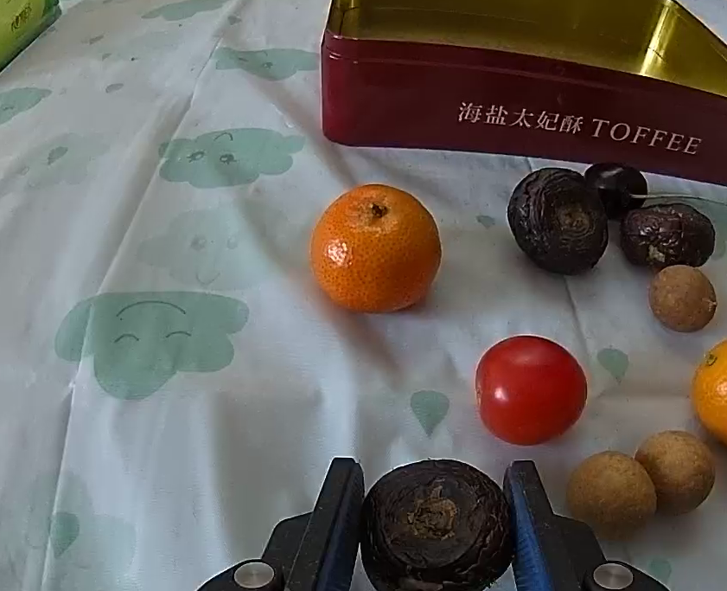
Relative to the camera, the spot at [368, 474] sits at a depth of 14 cm.
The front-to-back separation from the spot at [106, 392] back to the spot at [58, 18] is 22 cm.
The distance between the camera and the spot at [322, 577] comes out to 8 cm.
